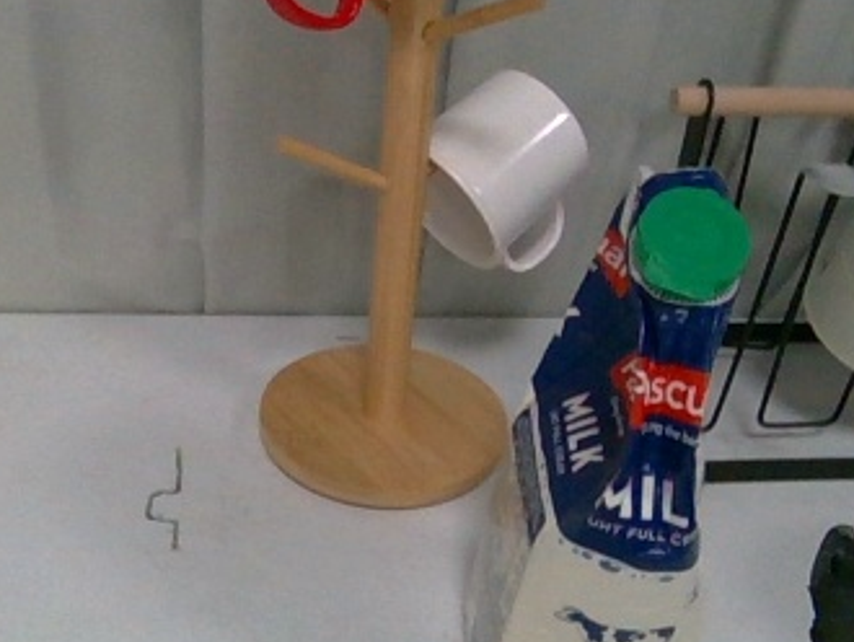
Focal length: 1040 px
Q: What's the z-distance of the cup at (511,146) from the camera in m? A rough figure will do.
A: around 0.46 m
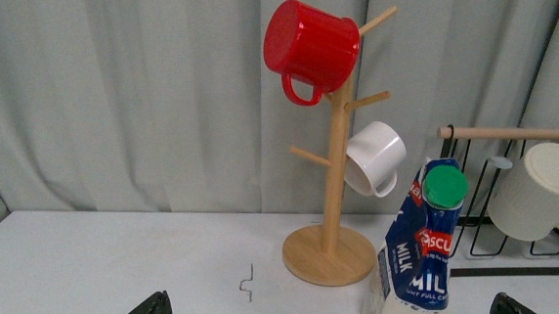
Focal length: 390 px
Q: What's the z-distance of the green cap from the camera in m? A rough figure will do.
A: around 0.28 m
